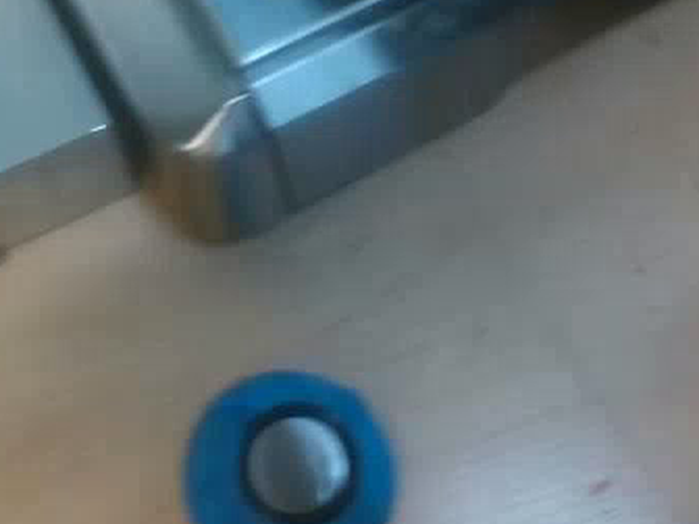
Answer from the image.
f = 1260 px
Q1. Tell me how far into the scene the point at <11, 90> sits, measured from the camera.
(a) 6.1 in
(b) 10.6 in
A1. b

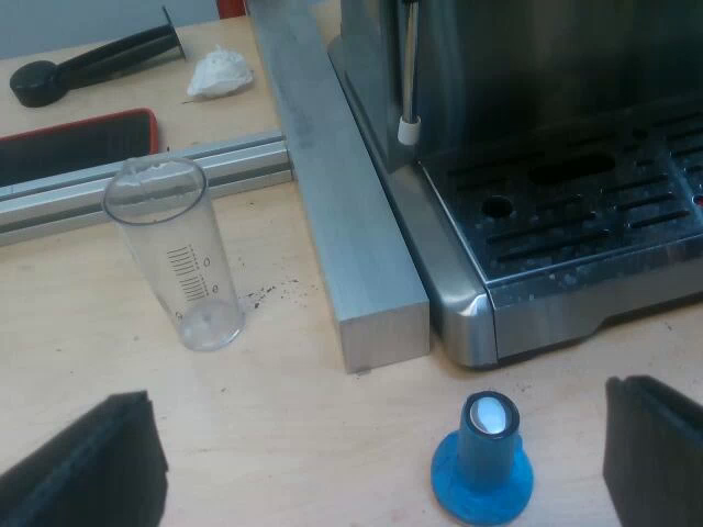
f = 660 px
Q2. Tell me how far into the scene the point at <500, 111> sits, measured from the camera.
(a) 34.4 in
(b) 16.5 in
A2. b

